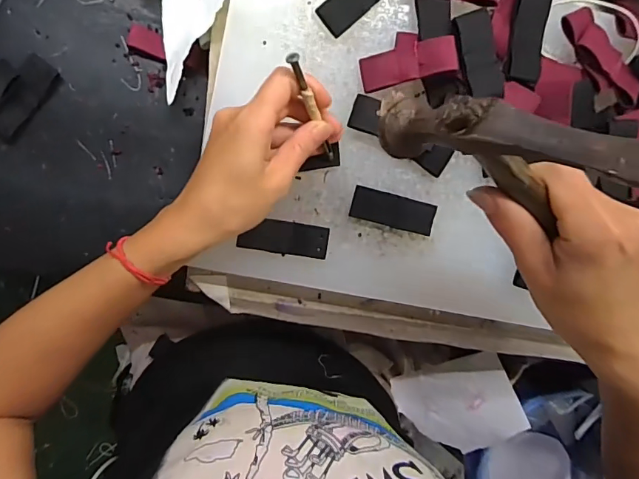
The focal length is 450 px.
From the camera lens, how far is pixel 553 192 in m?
0.244

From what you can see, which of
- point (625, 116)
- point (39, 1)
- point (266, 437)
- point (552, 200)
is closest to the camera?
point (552, 200)

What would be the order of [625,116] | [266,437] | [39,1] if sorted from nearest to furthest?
1. [266,437]
2. [39,1]
3. [625,116]

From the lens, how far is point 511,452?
0.771 m

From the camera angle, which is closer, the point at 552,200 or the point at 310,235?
the point at 552,200

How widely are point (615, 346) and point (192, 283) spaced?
0.282m

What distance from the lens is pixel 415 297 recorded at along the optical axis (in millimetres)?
383

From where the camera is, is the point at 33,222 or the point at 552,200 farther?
the point at 33,222

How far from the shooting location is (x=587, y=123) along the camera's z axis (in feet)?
1.203

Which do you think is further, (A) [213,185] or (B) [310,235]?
(B) [310,235]

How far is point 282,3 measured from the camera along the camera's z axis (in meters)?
0.326

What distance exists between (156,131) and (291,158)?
0.140 metres

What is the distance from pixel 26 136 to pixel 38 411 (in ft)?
0.684

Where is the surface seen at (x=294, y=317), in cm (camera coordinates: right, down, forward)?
(-2.2, 6.7, 38.7)

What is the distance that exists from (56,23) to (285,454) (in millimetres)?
358

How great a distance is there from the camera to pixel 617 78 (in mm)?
370

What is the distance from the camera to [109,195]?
1.180ft

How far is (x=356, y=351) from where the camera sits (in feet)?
1.641

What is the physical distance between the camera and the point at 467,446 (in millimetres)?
489

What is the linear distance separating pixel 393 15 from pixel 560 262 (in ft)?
0.707

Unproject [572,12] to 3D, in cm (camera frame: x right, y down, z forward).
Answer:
(19.2, -17.3, 36.1)

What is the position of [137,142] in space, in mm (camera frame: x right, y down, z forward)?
(-150, -80, 361)
